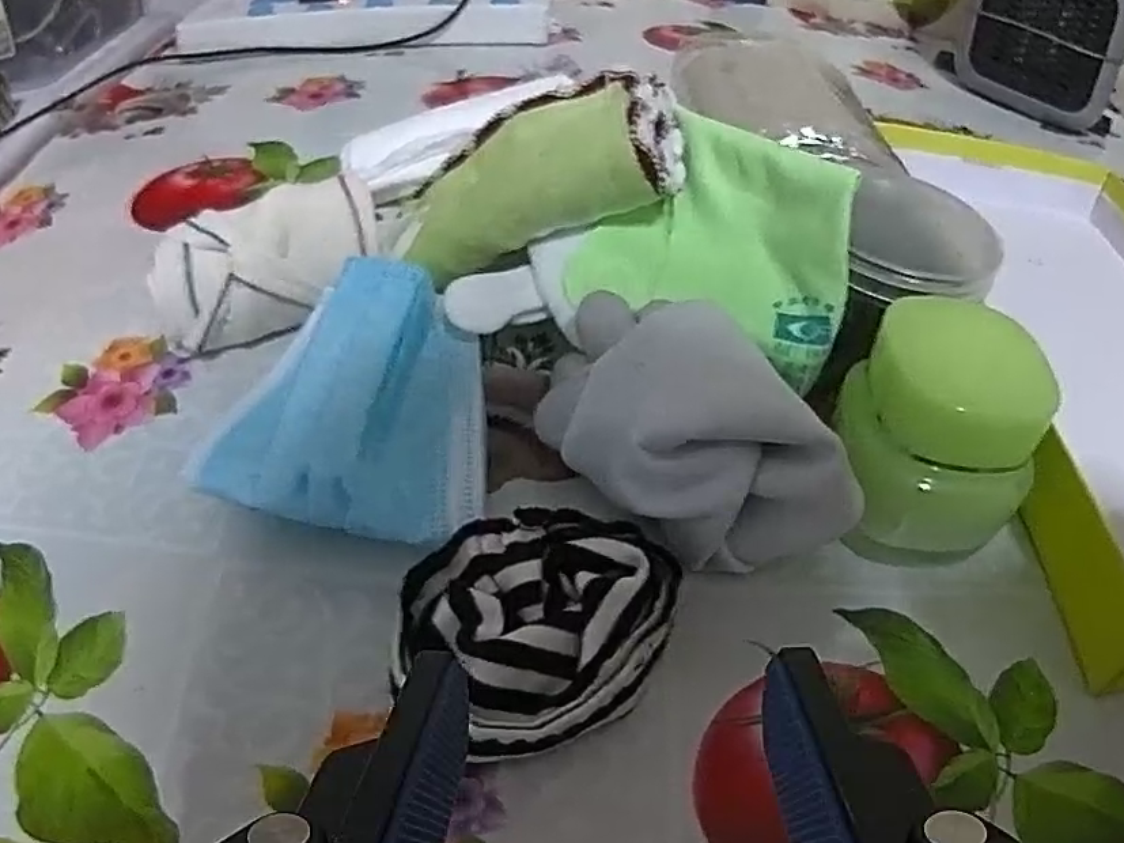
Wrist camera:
Q1. To look directly at the green jar, should a person sharing the camera's viewpoint turn left or right?
A1. right

Q2. Which side should I shove the green jar from, right or left, so it slides out of the frame across the closer side edge?
A2. left

